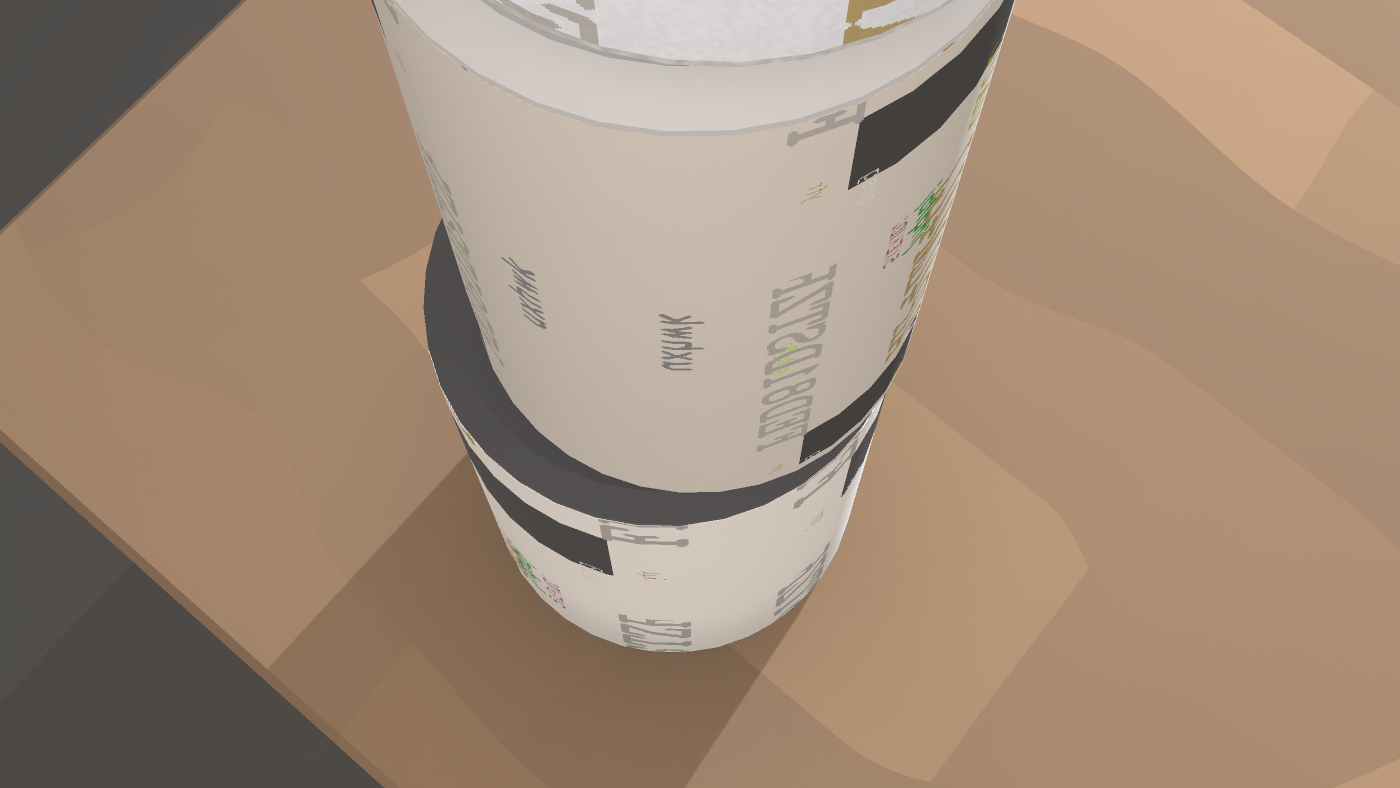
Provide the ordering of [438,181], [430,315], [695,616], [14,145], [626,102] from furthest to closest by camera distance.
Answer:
[14,145] > [695,616] > [430,315] > [438,181] > [626,102]

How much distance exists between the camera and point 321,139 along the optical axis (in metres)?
0.408

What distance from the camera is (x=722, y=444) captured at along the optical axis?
0.241 meters

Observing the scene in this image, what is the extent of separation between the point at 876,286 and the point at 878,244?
1.4 cm

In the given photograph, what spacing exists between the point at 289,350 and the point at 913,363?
133 millimetres

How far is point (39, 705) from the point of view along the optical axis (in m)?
1.257

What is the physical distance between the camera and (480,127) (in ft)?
0.553

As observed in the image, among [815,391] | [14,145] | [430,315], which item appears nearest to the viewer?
[815,391]

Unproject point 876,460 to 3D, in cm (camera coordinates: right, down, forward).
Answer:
(3.7, 1.4, 38.4)

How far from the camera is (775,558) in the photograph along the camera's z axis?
0.311m

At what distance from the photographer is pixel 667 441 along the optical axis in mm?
240

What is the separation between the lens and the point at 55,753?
1.246m

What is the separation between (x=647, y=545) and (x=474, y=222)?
96 millimetres

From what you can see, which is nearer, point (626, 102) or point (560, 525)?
point (626, 102)

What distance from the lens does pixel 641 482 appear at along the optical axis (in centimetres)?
26.1

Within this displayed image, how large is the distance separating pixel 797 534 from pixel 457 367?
0.066 metres

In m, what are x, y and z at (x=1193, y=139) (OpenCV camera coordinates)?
(0.110, -0.057, 0.408)

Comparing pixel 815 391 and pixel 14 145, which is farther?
pixel 14 145

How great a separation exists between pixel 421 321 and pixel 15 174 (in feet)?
3.616

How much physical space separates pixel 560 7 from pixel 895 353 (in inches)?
4.48

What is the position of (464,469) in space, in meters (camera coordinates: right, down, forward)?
(-0.049, 0.016, 0.383)

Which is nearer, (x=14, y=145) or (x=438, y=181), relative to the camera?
(x=438, y=181)

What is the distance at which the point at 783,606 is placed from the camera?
35.8 cm
